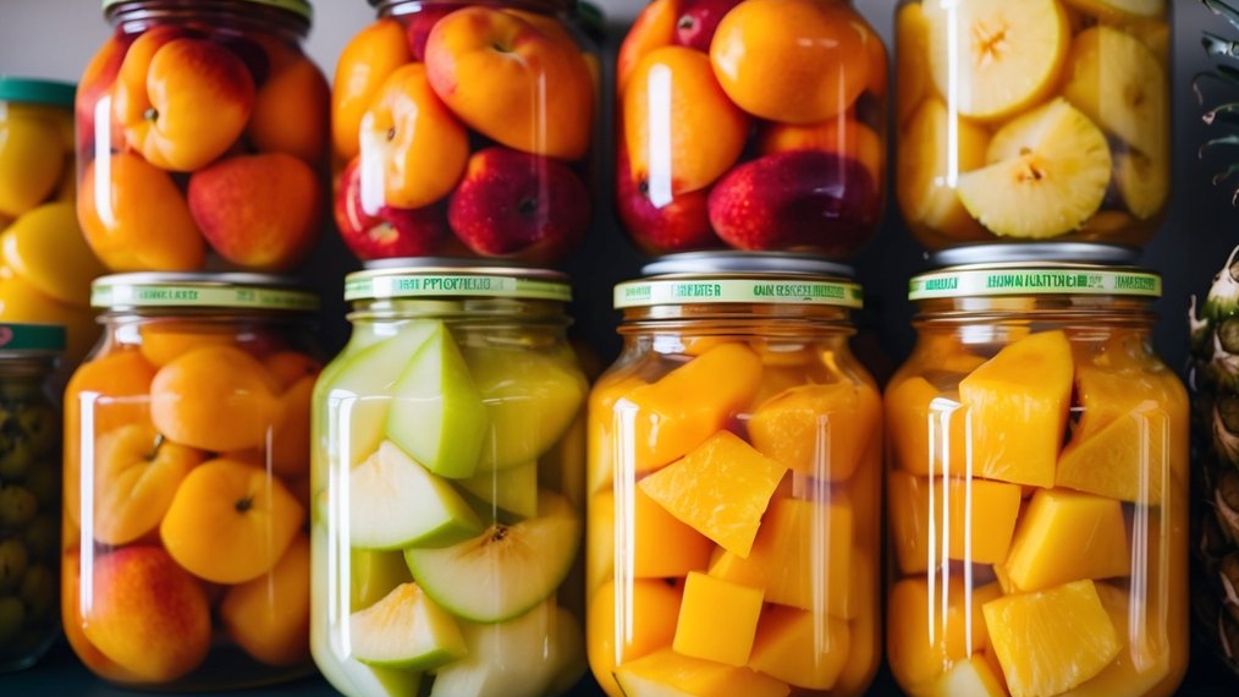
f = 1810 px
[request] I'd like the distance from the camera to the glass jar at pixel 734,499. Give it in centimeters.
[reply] 59.0 centimeters.
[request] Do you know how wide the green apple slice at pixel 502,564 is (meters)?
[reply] 0.031 meters.
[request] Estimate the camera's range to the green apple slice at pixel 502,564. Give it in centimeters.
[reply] 62.1 centimeters.
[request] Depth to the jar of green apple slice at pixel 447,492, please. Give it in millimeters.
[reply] 612 millimeters.
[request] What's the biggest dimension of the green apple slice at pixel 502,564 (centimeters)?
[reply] 5.6 centimeters.
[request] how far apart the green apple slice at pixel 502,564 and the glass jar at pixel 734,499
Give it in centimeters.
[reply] 8.8 centimeters.
